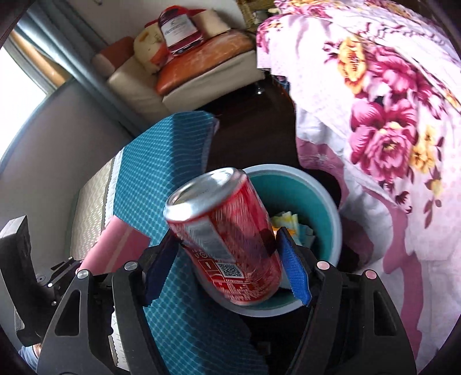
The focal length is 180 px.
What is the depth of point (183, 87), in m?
0.90
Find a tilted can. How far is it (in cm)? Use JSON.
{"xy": [227, 239], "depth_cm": 9.5}
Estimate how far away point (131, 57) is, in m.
0.89
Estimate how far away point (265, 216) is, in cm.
11.1
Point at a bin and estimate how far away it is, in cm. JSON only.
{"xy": [322, 196], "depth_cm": 22.7}
